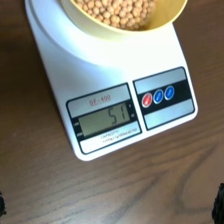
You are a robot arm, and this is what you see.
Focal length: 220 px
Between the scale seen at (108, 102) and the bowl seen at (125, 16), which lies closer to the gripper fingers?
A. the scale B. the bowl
A

